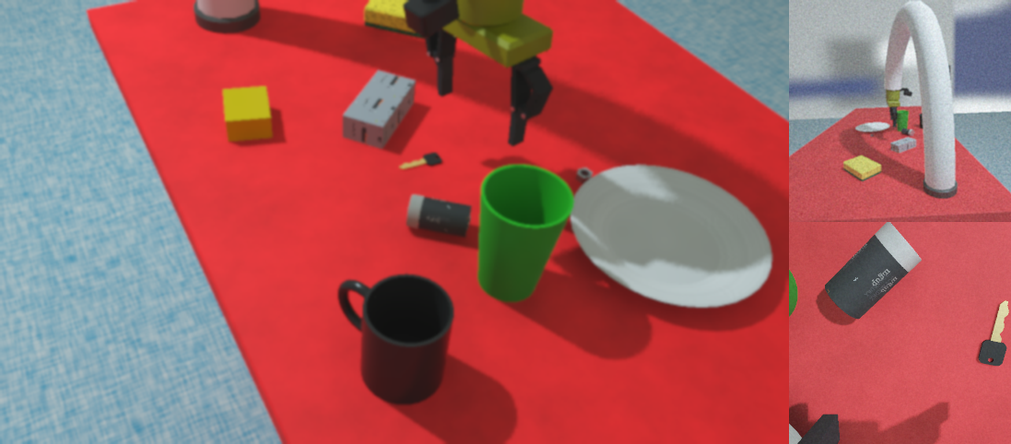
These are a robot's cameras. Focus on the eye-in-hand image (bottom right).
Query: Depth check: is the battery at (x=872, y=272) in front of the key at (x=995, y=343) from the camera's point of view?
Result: Yes.
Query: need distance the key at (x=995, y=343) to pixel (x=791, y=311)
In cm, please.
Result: 16.0 cm.
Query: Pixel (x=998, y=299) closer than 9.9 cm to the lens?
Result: No.
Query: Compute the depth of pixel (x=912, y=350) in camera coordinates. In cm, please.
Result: 21.5 cm.
